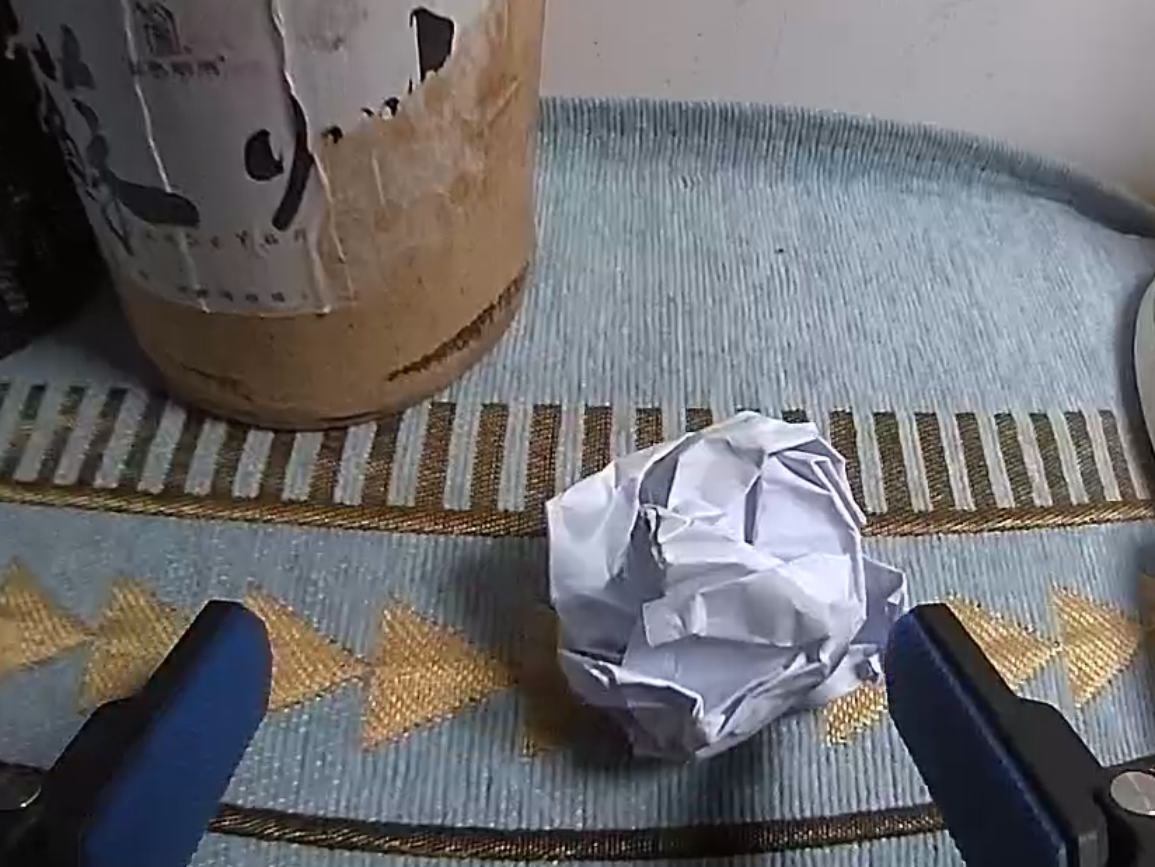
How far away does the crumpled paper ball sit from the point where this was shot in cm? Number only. 10.8
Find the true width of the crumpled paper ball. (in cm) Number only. 5.0
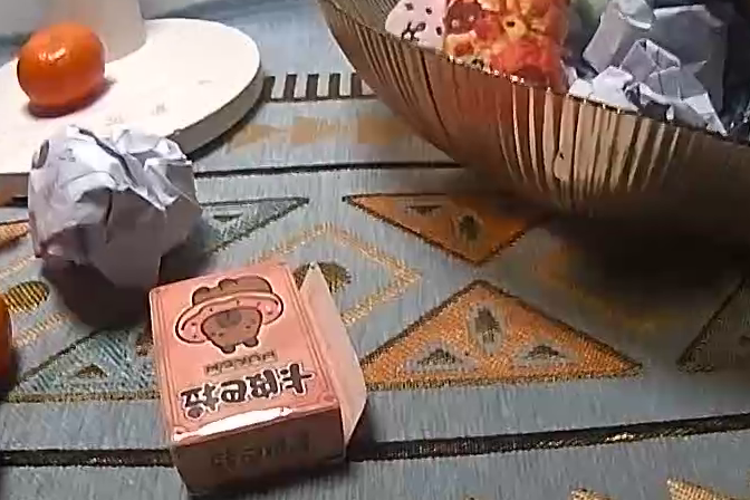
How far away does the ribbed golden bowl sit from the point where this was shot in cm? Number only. 15.5
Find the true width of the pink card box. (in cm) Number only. 4.8
